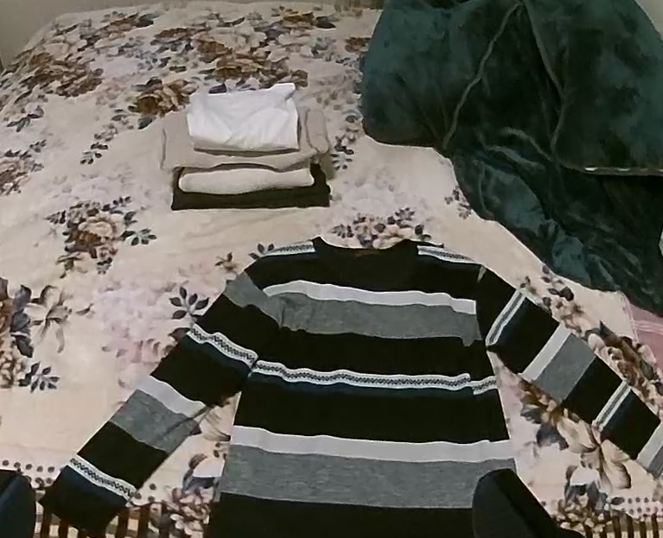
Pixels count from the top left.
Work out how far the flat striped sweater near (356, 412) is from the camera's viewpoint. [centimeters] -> 74.7 centimeters.
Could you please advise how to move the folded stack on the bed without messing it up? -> Please support the stack from underneath and keep it level so the folded layers stay neat.
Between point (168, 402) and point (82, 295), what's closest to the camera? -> Point (168, 402).
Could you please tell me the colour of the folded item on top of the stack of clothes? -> White
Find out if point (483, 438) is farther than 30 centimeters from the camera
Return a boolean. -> True
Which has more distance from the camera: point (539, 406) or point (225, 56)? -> Point (225, 56).
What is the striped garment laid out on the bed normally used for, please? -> Wearing on the upper body
